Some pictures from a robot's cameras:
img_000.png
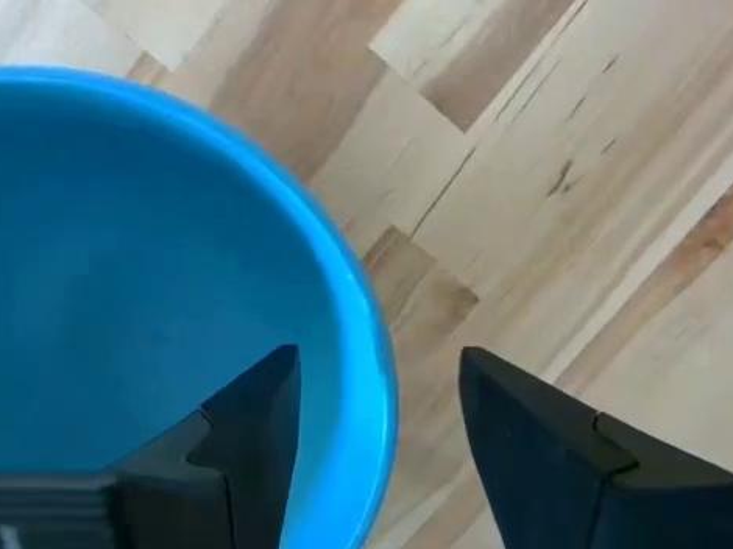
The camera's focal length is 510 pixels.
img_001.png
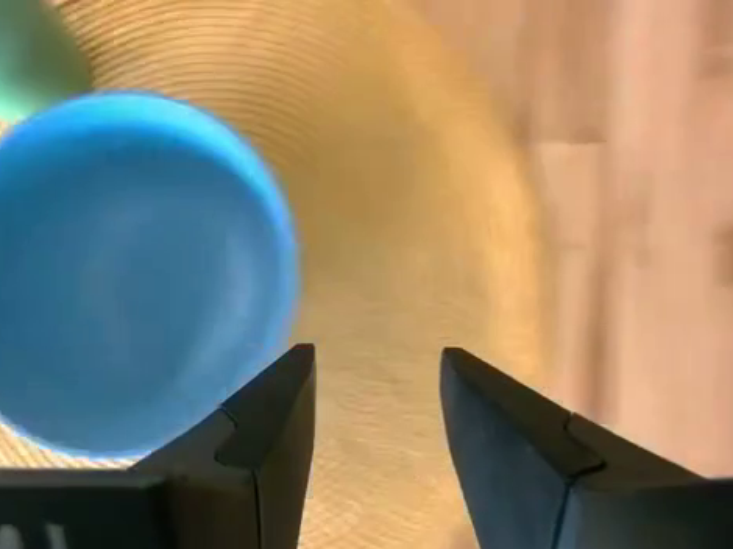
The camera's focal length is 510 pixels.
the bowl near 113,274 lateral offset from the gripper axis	Left: 125 mm
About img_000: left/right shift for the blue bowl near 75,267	Left: 97 mm
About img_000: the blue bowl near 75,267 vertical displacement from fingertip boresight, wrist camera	Up: 5 mm
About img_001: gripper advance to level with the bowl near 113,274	141 mm
